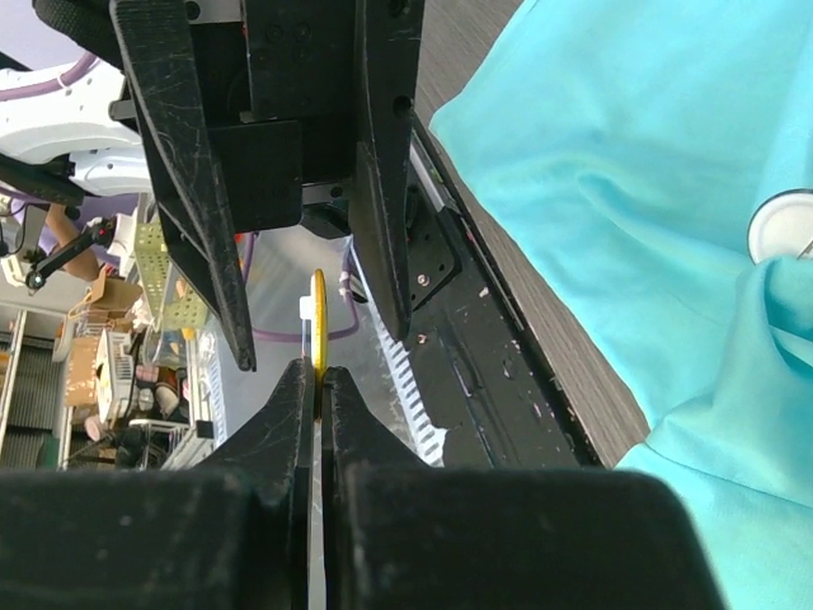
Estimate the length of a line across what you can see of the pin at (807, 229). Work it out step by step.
Actual size ~ 2.5 cm
Edge pixels: (807, 257), (809, 189)
Size in the image = sqrt((809 - 807)**2 + (257 - 189)**2) = 68 px
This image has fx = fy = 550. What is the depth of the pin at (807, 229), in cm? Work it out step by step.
Distance = focal length * actual size / size in the image = 550 * 2.5 / 68 = 20.2 cm
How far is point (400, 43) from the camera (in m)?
0.188
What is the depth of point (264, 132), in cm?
20.9
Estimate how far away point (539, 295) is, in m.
0.397
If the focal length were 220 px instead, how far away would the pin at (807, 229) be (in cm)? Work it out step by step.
Distance = focal length * actual size / size in the image = 220 * 2.5 / 68 = 8.1 cm
